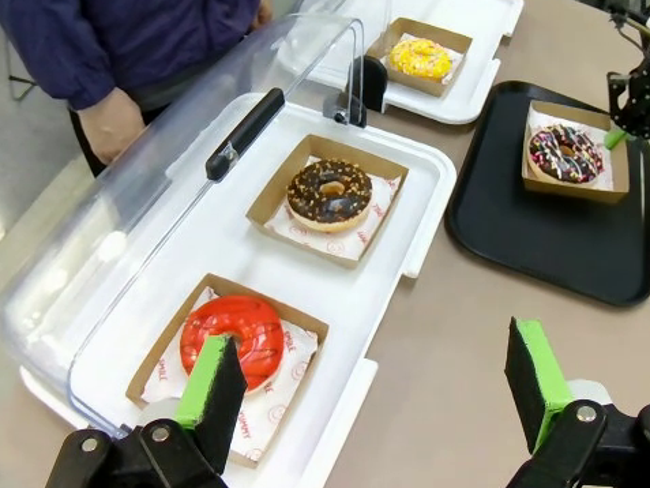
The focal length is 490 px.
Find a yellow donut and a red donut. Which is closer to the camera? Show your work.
Yellow donut: pixel (417, 57), depth ≈ 69.9 cm
Red donut: pixel (244, 316), depth ≈ 41.7 cm
Comparison: 41.7 < 69.9
Answer: red donut
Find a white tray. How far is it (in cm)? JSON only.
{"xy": [472, 7], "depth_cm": 86.8}
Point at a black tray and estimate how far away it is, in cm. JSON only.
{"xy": [593, 248], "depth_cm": 53.3}
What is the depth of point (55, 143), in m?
1.773
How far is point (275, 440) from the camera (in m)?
0.381
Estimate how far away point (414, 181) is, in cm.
57.7
